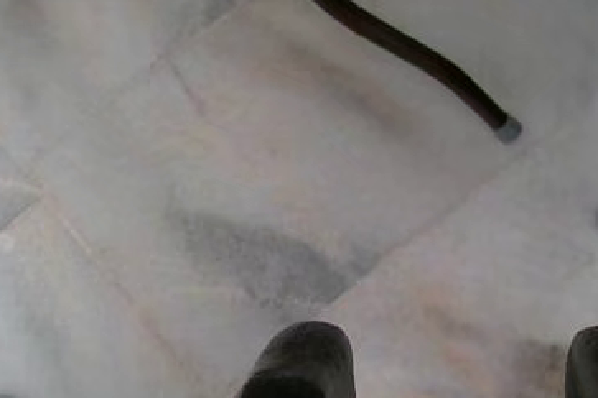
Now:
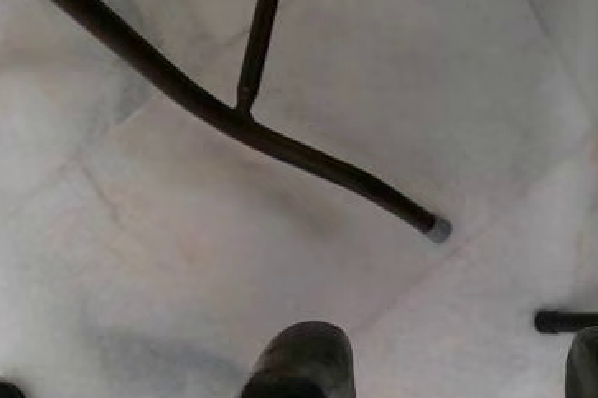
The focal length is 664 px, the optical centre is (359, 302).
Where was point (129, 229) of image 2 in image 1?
[215, 123]
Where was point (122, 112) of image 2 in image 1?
[210, 16]
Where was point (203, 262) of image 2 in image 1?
[284, 155]
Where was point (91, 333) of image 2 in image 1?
[177, 217]
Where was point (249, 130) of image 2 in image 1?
[345, 8]
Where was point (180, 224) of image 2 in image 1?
[263, 120]
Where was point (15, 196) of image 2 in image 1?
[108, 90]
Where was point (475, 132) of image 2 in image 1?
[542, 44]
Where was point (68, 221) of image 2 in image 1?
[157, 114]
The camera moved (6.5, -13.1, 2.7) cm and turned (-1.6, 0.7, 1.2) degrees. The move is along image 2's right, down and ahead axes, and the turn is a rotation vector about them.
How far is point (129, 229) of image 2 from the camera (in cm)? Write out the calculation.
Same point in image 1: (215, 123)
Lens distortion: small
With the camera's turn undone = (215, 123) rotated by (1.6, -0.7, -1.2) degrees = (201, 106)
Disparity in y = 106 - 229 = -123 px
Pixels from centre = 106 - 302 = -196 px
Depth = (focal length * move down - pixels from centre * move ahead) / disparity = (664 * (-13.1) - (-196) * 2.7) / (-123) = (-8698.4 - (-529.2)) / (-123) = -8169.2 / (-123) = 66.4 cm
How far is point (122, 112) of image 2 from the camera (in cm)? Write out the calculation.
Same point in image 1: (210, 16)
Lens distortion: small
With the camera's turn undone = (210, 16) rotated by (1.6, -0.7, -1.2) degrees = (193, -4)
Disparity in y = -4 - 112 = -116 px
Pixels from centre = -4 - 302 = -306 px
Depth = (focal length * move down - pixels from centre * move ahead) / disparity = (664 * (-13.1) - (-306) * 2.7) / (-116) = (-8698.4 - (-826.2)) / (-116) = -7872.2 / (-116) = 67.9 cm
